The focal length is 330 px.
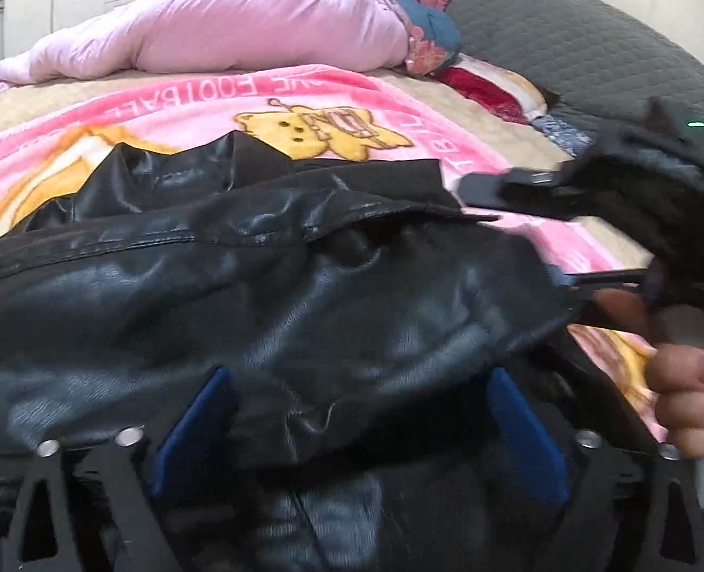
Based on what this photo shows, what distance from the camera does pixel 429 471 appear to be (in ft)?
0.46

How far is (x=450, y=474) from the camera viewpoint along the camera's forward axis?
0.451ft

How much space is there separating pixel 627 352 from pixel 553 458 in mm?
263

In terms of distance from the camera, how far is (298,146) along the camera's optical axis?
348 mm

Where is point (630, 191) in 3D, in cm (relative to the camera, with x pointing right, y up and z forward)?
(10.1, 3.4, 8.4)

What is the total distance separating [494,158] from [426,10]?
2.279ft

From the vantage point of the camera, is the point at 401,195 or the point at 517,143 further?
the point at 517,143

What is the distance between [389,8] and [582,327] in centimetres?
94.5

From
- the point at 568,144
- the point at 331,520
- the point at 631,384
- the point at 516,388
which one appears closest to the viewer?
the point at 516,388

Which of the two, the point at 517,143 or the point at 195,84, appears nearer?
the point at 195,84

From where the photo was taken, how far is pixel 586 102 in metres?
0.77

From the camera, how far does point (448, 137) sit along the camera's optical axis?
0.46 meters

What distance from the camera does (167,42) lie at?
0.48 meters

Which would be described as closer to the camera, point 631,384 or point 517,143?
point 631,384

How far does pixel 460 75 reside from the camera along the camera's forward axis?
0.84 m

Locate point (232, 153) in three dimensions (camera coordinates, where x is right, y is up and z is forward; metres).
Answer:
(-0.107, 0.118, 0.264)

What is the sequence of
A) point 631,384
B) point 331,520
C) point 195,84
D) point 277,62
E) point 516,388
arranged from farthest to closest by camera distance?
point 277,62 → point 195,84 → point 631,384 → point 331,520 → point 516,388

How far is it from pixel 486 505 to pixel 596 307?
124mm

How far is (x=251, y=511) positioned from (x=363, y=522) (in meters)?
0.05

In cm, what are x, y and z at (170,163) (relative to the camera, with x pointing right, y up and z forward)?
(-17.7, 11.9, 27.1)

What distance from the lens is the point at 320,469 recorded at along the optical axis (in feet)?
0.44

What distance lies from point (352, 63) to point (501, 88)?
0.45 meters

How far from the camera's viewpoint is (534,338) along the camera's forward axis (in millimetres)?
125
